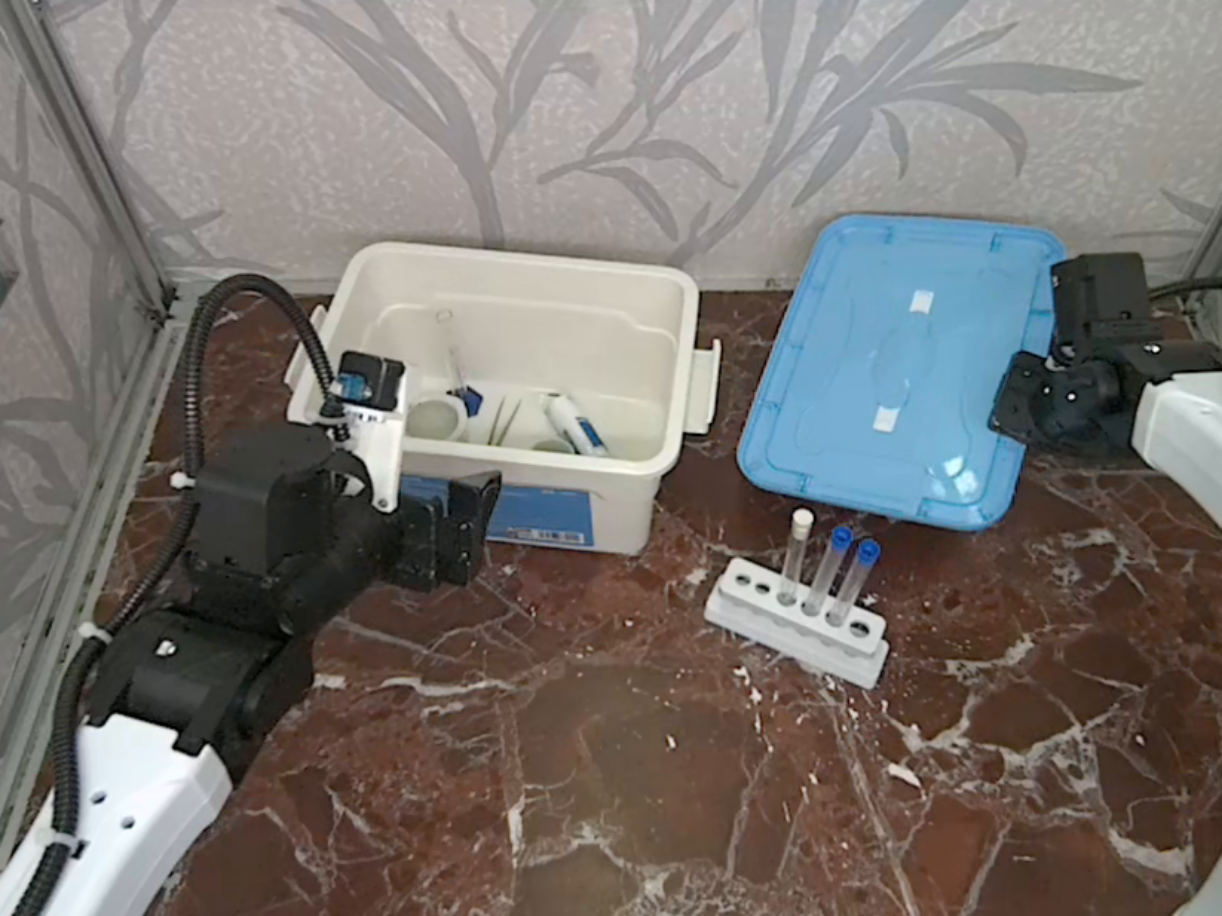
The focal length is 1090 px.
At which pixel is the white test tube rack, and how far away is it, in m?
(845, 639), 0.924 m
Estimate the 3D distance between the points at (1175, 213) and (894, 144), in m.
0.345
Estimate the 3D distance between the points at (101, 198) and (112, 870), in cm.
86.0
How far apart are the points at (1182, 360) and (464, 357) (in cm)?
65.6
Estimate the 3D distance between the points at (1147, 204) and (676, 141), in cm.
53.7
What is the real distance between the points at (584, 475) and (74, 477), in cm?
59.6
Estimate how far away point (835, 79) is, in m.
1.097
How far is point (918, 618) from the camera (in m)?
0.987
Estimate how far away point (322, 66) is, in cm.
107.1
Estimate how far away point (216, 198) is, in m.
1.196
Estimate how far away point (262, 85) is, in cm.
108.4
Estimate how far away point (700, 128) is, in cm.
114.2
